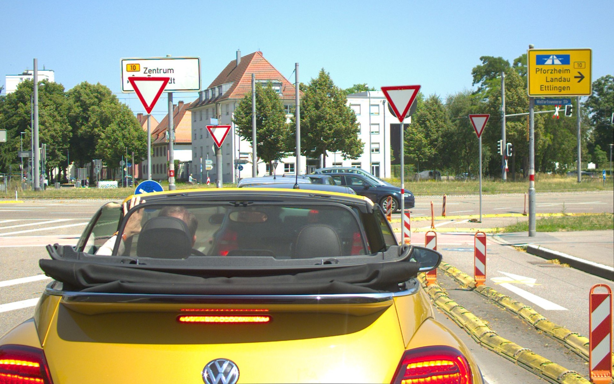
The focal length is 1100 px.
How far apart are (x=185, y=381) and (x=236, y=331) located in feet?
0.77

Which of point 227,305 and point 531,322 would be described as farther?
point 531,322

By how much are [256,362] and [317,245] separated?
1.31 m

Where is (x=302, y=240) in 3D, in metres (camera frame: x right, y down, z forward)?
(-0.01, 0.22, 4.62)

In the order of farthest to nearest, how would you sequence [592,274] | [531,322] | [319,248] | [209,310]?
[592,274]
[531,322]
[319,248]
[209,310]

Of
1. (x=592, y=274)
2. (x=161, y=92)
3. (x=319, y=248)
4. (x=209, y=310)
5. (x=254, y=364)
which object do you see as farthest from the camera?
(x=161, y=92)

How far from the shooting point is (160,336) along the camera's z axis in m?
3.47

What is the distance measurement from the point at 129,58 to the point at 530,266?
11052mm

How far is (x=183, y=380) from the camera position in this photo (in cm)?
337

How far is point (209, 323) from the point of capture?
11.1ft

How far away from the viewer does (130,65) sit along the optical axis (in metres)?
25.4

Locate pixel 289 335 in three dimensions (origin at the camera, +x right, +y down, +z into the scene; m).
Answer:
(-0.05, 0.46, 3.48)

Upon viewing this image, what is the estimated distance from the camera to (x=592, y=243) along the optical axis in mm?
22801

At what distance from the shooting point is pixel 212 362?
11.1 ft

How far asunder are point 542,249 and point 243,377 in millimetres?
18678

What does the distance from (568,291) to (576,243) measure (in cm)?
882

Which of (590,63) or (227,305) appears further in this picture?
(590,63)

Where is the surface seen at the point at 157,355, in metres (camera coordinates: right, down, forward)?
(-0.46, 0.52, 3.41)

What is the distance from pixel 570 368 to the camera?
8.80m

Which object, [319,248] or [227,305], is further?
[319,248]

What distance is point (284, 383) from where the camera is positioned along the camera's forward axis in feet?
10.6

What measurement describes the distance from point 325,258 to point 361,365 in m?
1.27

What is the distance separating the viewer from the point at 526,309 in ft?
39.6
